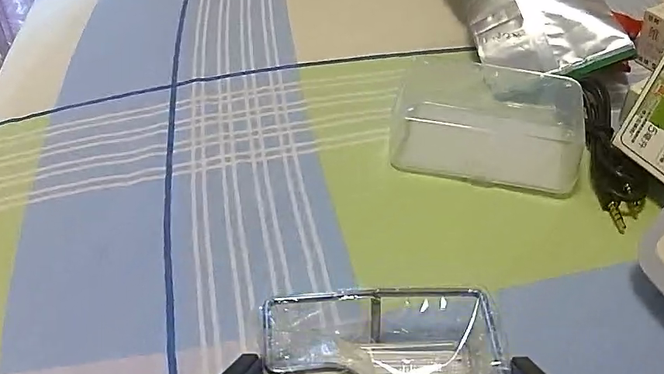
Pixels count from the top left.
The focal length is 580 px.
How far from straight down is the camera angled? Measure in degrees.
45
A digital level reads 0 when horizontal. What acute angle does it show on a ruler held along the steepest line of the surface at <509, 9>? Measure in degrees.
38
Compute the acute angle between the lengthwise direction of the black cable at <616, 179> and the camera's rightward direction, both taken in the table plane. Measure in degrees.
88
